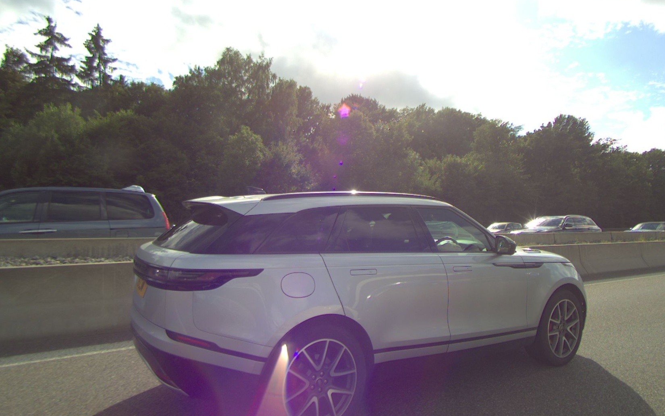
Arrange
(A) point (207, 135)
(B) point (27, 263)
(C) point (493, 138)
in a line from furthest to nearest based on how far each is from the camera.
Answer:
1. (C) point (493, 138)
2. (A) point (207, 135)
3. (B) point (27, 263)

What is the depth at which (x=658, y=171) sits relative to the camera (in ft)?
259

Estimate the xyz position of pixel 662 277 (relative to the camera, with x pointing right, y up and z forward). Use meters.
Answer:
(8.25, -1.66, 10.05)

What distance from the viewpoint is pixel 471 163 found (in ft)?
165

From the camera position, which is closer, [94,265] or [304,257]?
[94,265]

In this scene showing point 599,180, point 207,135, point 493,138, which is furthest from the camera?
point 599,180

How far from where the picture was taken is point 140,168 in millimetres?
40651

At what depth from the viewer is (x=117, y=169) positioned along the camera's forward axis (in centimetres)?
4015

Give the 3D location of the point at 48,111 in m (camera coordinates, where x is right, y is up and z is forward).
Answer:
(-26.90, 8.76, 37.24)

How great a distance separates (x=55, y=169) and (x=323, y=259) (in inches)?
1538

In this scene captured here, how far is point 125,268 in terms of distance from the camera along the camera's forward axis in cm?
204

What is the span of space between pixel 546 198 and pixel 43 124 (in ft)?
203

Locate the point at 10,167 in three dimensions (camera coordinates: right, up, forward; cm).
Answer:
(-2728, 329, 3314)

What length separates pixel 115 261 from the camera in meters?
2.10

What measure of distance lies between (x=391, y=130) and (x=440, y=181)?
8963mm

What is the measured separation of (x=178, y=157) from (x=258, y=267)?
44.1 meters

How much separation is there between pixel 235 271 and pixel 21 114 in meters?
53.4

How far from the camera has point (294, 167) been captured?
36331 mm

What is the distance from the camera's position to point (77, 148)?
117ft

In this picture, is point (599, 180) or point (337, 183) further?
point (599, 180)

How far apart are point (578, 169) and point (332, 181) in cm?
4808

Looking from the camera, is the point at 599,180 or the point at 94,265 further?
the point at 599,180

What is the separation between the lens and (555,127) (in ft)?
203
